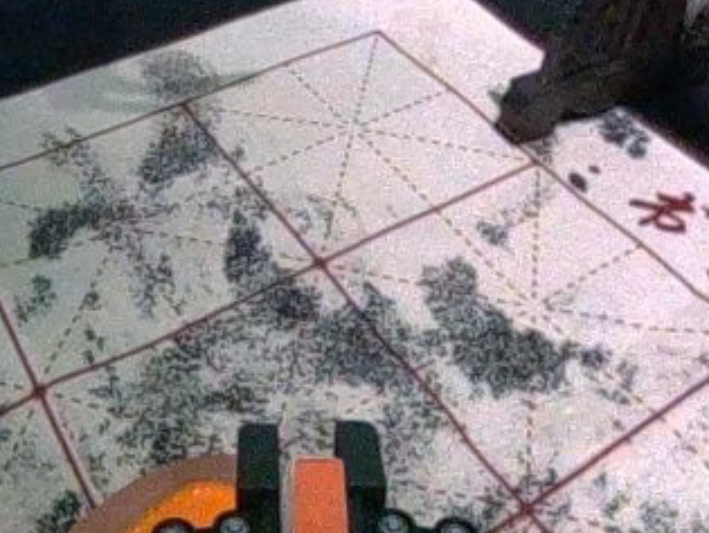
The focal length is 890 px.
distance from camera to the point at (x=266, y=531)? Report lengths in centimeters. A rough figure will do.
I'd estimate 15 cm.
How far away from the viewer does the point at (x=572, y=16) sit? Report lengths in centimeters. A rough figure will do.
Around 32 cm.
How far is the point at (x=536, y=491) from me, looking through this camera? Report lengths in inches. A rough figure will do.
It's 10 in away.
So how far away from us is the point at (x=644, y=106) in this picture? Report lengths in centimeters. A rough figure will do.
That's 36 cm.
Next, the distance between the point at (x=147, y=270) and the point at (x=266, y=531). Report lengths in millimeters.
I'd say 155 mm.
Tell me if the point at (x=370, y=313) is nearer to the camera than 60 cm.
yes
